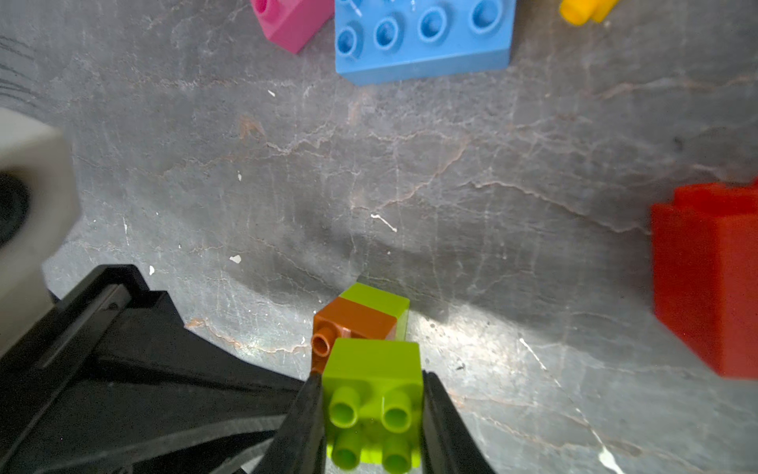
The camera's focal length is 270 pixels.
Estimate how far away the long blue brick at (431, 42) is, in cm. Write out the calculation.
True size ≈ 6.3 cm
Edges: (335, 42), (511, 42)
Apparent size = 511 − 335 = 176 px
Depth = focal length × true size ÷ apparent size = 270 × 6.3 ÷ 176 = 9.7 cm
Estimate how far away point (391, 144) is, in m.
0.123
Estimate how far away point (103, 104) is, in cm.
22.1
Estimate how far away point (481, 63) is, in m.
0.095
